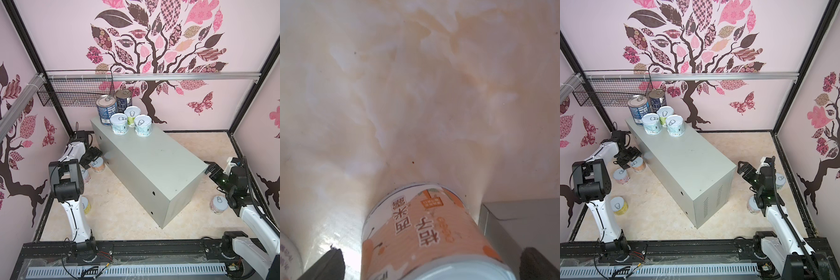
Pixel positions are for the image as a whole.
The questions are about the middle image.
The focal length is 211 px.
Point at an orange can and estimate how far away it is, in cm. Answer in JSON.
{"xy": [428, 246], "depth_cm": 8.7}
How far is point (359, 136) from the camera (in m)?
0.119
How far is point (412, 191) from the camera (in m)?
0.128
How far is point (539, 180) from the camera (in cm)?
16.2
